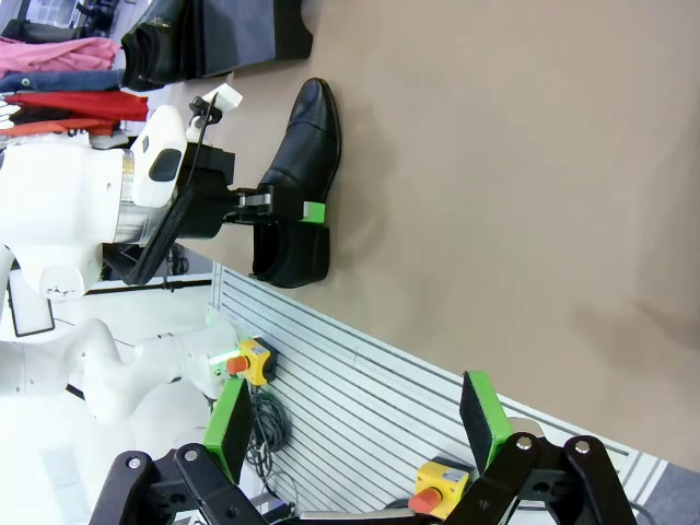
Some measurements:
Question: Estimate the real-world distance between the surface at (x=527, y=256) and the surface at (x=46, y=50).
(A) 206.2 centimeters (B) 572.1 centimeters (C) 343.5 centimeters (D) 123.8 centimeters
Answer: (A) 206.2 centimeters

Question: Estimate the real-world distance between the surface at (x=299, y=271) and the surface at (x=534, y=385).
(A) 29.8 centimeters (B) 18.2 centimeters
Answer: (A) 29.8 centimeters

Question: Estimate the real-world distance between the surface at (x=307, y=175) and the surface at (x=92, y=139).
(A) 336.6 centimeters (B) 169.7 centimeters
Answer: (B) 169.7 centimeters

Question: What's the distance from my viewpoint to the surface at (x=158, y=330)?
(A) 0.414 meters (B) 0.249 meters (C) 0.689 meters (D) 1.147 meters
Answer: (D) 1.147 meters

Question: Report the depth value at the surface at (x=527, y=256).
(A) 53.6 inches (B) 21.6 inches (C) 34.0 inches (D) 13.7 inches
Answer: (D) 13.7 inches

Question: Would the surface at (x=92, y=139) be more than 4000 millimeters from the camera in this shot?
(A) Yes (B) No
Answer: (B) No

